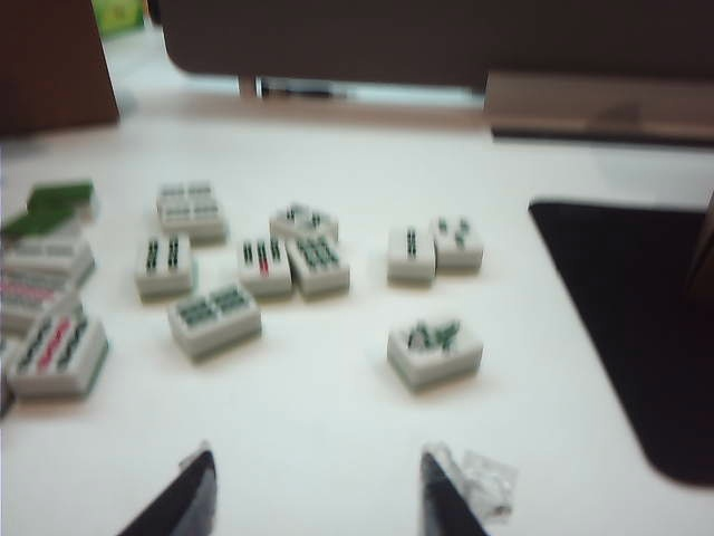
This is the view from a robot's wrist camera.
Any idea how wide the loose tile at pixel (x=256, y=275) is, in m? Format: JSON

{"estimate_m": 0.031}

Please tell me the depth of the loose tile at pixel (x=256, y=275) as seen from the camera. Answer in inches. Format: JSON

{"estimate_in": 12.5}

